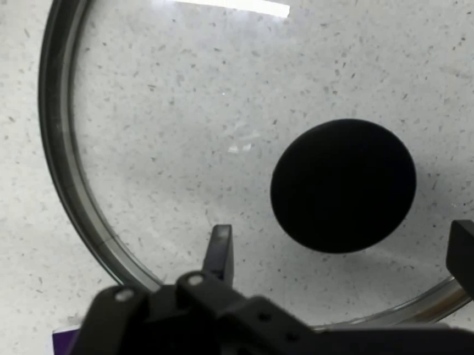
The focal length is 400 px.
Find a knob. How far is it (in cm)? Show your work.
Pixel: (344, 187)
Endpoints: (276, 219), (409, 153)
Size in the image = sqrt((409 - 276)^2 + (219 - 153)^2) = 148 px
Physical size: about 5.9 cm
Distance from the camera = focal length * physical size / size in the image = 400 * 5.9 / 148 = 15.9 cm
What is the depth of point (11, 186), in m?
0.23
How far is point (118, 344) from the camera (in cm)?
9.0
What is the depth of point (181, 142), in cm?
22.0
